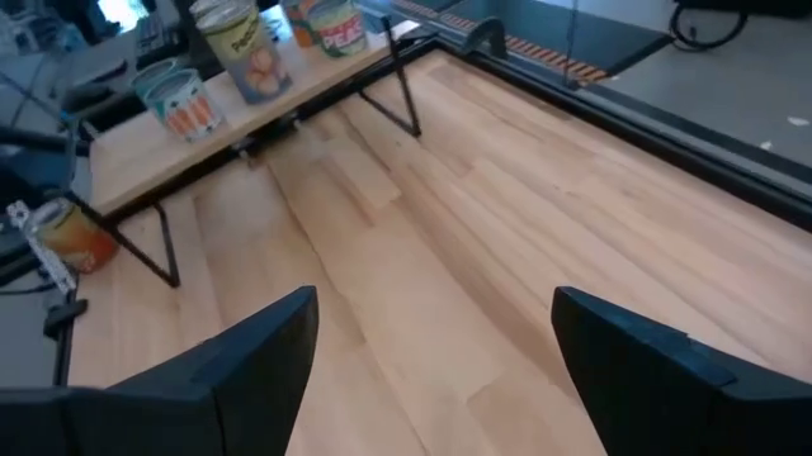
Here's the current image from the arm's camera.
<question>If this photo were printed mirror-reversed across a two-page spread, which page would the orange can at pixel x=66, y=232 be on, right or left?</question>
<answer>right</answer>
<question>To keep the small blue-and-pink labelled tin can at pixel x=179, y=101 in the shot while discarding one half, left or right, which half goes?</question>
<answer>right</answer>
<question>If a pan meant to centre the small blue-and-pink labelled tin can at pixel x=179, y=101 went the wrong way, which edge of the view would the small blue-and-pink labelled tin can at pixel x=179, y=101 drift toward, right or left?</question>
<answer>left</answer>
